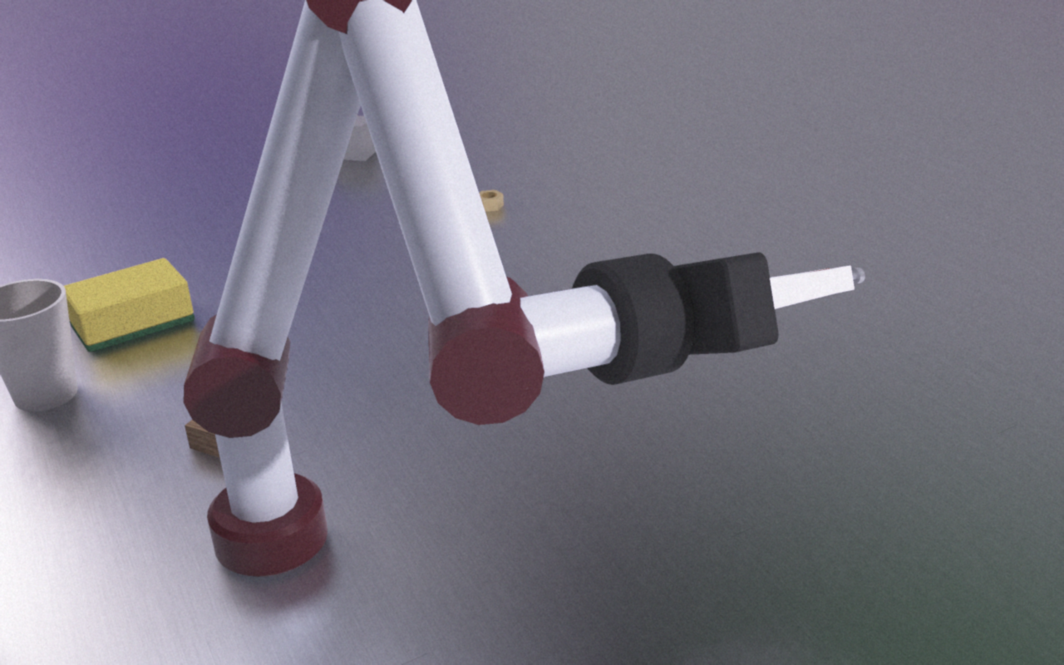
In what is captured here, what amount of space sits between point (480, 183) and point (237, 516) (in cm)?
64.3

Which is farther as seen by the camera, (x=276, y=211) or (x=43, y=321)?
(x=43, y=321)

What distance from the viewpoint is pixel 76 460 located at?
865mm

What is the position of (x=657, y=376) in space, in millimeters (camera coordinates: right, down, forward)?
(101, 36, 933)

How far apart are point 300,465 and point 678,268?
35.6cm

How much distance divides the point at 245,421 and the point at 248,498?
65mm

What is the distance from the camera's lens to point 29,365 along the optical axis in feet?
2.951

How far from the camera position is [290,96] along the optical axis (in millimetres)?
610

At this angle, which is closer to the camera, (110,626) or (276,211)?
(276,211)

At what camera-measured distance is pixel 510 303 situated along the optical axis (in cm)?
58.6

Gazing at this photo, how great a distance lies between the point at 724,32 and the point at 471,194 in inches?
51.69

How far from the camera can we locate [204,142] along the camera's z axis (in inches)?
57.25

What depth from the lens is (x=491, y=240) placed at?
1.940ft

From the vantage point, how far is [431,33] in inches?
72.96

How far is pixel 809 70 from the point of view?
1610 mm

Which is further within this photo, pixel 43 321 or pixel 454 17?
pixel 454 17

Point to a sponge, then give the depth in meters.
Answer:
(128,304), 1.005 meters

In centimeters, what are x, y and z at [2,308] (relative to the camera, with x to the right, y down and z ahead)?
(-42.3, -1.9, 92.7)

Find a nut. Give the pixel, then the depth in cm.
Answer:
(491,200), 122.6 cm
